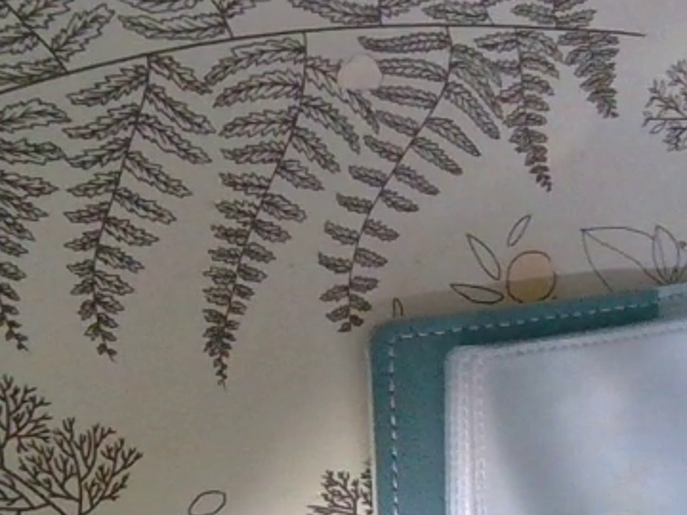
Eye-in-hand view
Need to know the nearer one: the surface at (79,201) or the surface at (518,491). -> surface at (79,201)
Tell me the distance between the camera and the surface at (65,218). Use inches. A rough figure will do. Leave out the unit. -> 4
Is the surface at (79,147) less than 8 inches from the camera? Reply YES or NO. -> YES
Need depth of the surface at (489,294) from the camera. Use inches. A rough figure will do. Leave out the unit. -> 5
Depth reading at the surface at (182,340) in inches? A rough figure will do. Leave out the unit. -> 5
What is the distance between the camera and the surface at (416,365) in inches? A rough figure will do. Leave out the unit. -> 5
